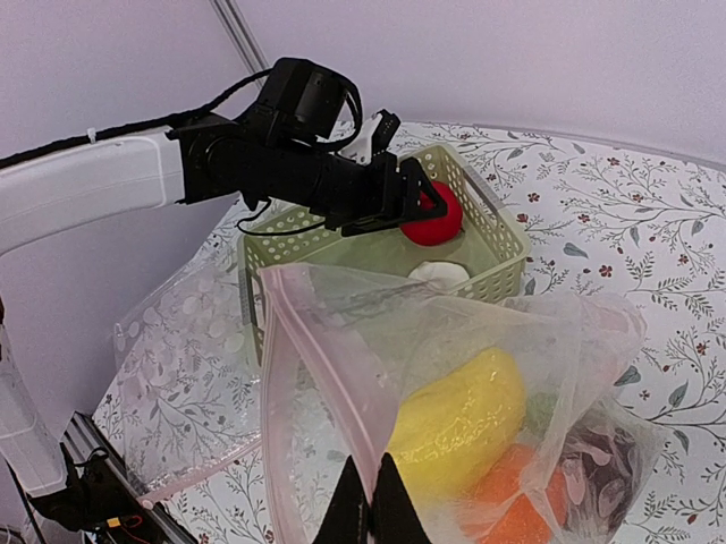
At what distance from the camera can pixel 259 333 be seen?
15.64 inches

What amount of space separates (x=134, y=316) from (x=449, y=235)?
517 mm

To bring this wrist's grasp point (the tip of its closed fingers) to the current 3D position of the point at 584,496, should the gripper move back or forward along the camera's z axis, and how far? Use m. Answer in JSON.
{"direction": "forward", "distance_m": 0.142}

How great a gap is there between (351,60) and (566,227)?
45.8cm

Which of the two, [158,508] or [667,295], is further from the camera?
[158,508]

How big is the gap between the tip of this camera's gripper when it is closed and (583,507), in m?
0.260

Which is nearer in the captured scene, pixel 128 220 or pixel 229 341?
pixel 229 341

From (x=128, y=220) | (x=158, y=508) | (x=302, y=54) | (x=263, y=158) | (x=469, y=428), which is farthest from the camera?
(x=302, y=54)

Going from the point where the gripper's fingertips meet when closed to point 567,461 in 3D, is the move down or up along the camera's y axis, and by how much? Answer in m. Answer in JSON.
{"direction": "down", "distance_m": 0.099}

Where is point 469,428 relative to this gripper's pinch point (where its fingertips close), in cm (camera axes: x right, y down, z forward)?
(5.7, 3.6, 10.4)

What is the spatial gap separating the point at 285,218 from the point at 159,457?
36.1 centimetres

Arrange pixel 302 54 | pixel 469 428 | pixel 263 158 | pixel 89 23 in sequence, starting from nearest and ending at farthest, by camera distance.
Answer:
pixel 469 428 < pixel 263 158 < pixel 89 23 < pixel 302 54

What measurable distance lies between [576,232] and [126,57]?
711 mm

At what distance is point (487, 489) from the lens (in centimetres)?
20.3

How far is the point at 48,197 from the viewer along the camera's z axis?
7.57 inches

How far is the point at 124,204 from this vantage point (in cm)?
23.3

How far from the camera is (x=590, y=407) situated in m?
0.286

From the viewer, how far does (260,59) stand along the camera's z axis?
684 mm

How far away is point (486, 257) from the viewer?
0.439 m

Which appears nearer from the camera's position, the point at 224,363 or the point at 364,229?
the point at 364,229

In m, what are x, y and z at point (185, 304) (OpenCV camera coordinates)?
(-0.277, 0.053, 0.554)

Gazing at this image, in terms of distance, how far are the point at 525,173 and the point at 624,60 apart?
226 millimetres

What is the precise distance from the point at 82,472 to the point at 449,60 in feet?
2.784

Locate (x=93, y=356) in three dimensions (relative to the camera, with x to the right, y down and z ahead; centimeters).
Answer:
(-46.7, 14.9, 54.2)

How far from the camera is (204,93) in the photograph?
63.1cm

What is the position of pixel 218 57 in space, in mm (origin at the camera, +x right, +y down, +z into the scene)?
(-281, -410, 631)

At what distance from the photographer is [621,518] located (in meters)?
0.232
